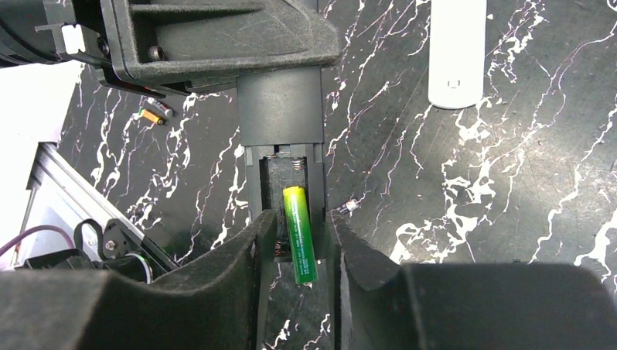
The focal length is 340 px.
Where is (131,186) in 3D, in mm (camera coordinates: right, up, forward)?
(-261, -17, 500)

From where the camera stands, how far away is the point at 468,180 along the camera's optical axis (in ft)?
0.985

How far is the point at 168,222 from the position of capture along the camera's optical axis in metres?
0.467

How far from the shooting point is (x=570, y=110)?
10.48 inches

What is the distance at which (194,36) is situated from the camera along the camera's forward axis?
136 mm

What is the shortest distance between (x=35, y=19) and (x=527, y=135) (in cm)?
33.1

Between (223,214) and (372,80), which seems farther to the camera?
(223,214)

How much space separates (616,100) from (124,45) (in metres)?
0.334

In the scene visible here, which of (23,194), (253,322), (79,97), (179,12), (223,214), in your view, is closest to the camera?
(253,322)

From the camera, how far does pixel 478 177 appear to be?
0.973 feet

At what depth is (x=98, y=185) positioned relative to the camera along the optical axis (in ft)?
1.756

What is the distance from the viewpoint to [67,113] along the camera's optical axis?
571 mm

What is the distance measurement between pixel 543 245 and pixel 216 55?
0.963 ft

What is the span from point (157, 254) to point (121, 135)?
0.617 feet

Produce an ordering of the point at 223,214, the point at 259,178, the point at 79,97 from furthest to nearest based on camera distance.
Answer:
the point at 79,97
the point at 223,214
the point at 259,178

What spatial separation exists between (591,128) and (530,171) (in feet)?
0.175

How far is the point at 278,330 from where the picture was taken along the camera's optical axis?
39.0 cm

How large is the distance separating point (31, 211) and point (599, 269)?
83.1 cm

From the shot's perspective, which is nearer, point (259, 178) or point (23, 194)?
point (259, 178)

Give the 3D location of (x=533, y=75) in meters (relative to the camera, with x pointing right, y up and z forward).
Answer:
(0.191, 0.084, 0.278)

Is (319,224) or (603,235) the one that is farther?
(603,235)

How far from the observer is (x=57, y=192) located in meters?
0.587

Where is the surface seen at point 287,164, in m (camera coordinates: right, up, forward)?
(-0.009, 0.005, 0.153)
